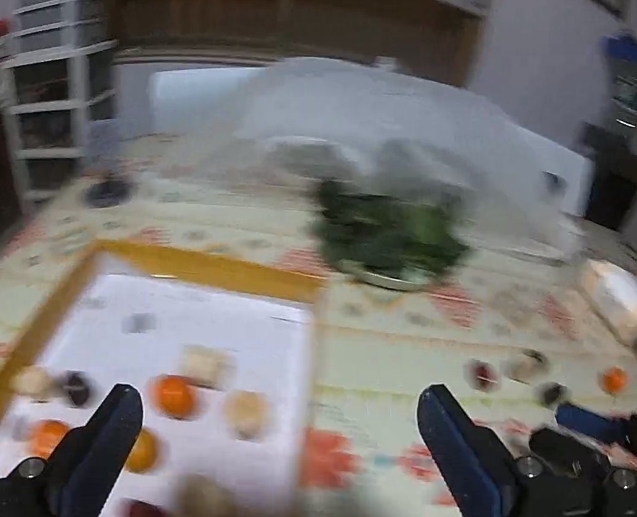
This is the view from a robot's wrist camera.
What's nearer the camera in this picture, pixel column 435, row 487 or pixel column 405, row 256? In this photo, of pixel column 435, row 487 and pixel column 405, row 256, the one closer to the camera is pixel column 435, row 487.
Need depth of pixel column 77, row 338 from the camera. In camera coordinates, pixel column 77, row 338 has a depth of 27.5 cm.
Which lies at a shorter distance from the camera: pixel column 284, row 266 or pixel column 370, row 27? From the camera's viewpoint, the closer of pixel column 284, row 266 and pixel column 370, row 27 is pixel column 284, row 266.
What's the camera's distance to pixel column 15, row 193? Along the camera's viewing axis, pixel column 15, row 193 is 123.0 cm out.
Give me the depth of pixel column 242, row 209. Along the camera's viewing axis, pixel column 242, row 209 is 49.5 cm out.
